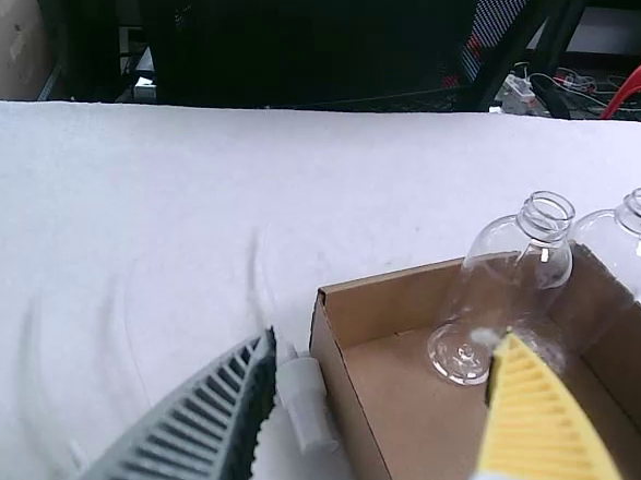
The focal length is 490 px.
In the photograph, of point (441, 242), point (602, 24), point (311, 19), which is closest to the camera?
point (441, 242)

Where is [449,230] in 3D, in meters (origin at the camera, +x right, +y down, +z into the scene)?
(0.084, -0.006, 0.324)

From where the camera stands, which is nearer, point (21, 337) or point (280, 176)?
point (21, 337)

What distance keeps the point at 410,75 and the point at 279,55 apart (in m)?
0.152

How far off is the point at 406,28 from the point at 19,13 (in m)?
0.780

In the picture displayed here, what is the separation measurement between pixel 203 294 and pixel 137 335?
0.041 metres

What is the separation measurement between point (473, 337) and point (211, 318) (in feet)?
0.461

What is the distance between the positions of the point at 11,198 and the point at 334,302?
0.222 m

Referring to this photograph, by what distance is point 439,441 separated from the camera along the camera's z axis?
231 mm

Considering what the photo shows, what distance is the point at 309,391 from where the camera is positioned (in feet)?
0.768

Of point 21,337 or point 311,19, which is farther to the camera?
point 311,19

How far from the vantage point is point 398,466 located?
222mm

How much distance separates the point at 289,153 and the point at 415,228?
10.9 cm

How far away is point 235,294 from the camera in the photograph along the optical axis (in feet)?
0.907

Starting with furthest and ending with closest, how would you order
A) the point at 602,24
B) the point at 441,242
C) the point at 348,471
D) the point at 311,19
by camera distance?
the point at 602,24 > the point at 311,19 > the point at 441,242 > the point at 348,471

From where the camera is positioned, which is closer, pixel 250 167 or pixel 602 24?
pixel 250 167

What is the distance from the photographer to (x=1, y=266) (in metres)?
0.274

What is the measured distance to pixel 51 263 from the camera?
0.279 meters

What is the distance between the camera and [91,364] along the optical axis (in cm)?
24.1

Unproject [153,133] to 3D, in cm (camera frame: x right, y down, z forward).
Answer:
(-12.3, -7.9, 36.4)

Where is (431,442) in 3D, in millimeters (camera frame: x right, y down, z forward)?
(52, 95, 231)

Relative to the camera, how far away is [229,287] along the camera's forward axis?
0.279m

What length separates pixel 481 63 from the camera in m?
0.563
